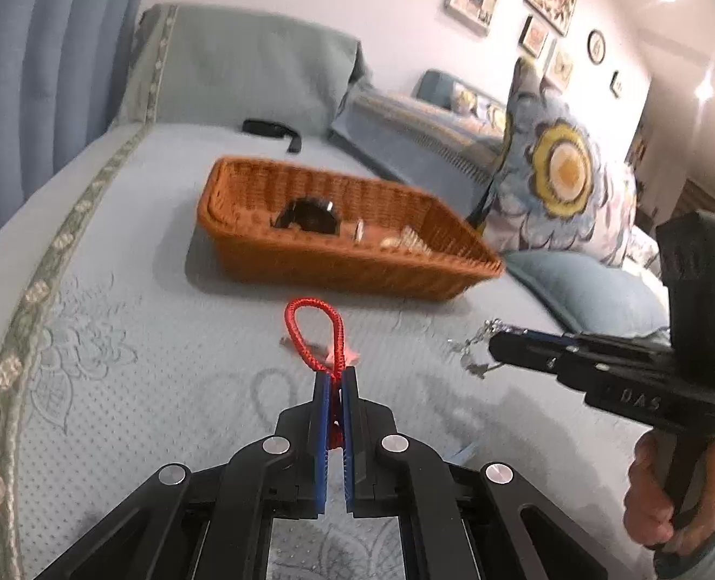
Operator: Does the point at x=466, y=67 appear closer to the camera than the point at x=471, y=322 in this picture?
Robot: no
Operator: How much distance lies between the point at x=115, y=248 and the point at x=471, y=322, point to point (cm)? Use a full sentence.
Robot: The actual distance between the point at x=115, y=248 and the point at x=471, y=322 is close to 36.6 centimeters.
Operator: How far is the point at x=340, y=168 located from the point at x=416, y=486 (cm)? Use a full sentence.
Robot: The actual distance between the point at x=340, y=168 and the point at x=416, y=486 is close to 76.7 centimeters.
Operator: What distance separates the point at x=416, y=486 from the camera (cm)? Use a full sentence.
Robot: The estimated depth of the point at x=416, y=486 from the camera is 6.2 centimeters.
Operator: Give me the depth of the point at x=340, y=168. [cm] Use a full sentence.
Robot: The camera is separated from the point at x=340, y=168 by 75.3 centimeters.
